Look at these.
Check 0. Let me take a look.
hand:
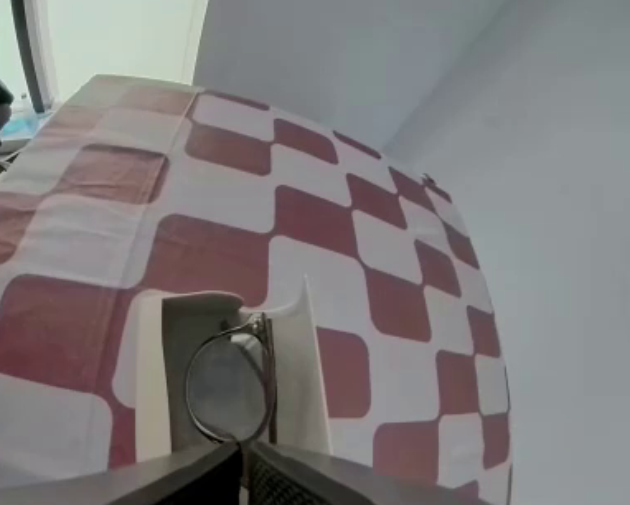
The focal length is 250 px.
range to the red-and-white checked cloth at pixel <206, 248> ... 7 in
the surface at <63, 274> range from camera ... 4 in
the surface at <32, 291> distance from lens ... 4 in
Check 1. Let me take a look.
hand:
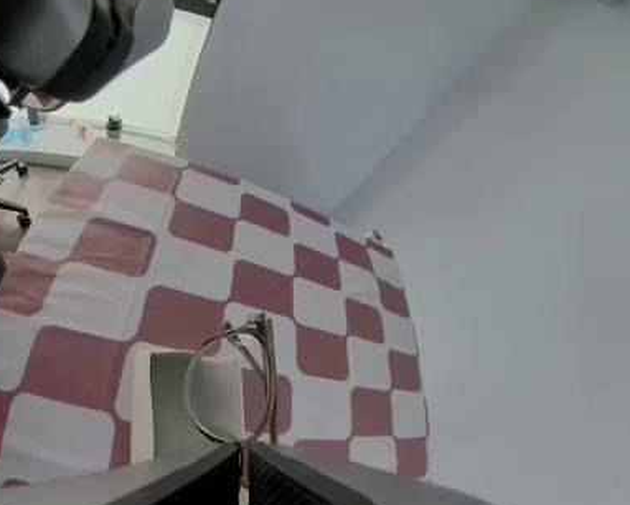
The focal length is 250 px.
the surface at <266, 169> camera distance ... 55 in
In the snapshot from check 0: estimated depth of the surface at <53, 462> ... 2 in
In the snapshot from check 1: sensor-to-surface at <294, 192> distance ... 62 in
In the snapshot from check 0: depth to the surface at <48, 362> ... 3 in
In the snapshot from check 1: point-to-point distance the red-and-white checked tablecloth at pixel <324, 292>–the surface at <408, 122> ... 51 in
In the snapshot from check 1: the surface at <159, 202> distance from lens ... 11 in
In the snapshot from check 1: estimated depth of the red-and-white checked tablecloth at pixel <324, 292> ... 15 in
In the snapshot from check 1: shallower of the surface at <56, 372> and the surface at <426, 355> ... the surface at <56, 372>
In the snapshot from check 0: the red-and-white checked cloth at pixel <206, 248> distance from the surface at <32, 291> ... 5 in
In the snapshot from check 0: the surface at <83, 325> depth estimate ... 4 in
